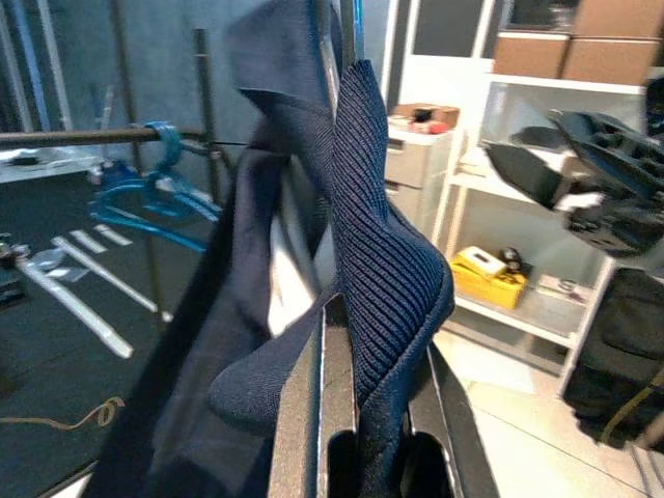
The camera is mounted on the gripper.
- Is it the case that the surface at (589, 48) lies farther from the camera than the surface at (369, 65)?
A. No B. Yes
- B. Yes
- Tell me the distance from the viewpoint to the surface at (298, 415).
A. 66 millimeters B. 40 millimeters
- A. 66 millimeters
- Find the distance between the surface at (600, 442) and the camera.
A. 527 millimeters B. 355 millimeters C. 1166 millimeters D. 784 millimeters
- C. 1166 millimeters
- is the camera less than 400 millimeters away from the surface at (308, 241)
A. Yes B. No
- A. Yes
- Depth order question: does the surface at (485, 272) come after the surface at (564, 38) going away from the camera?
A. Yes B. No
- A. Yes
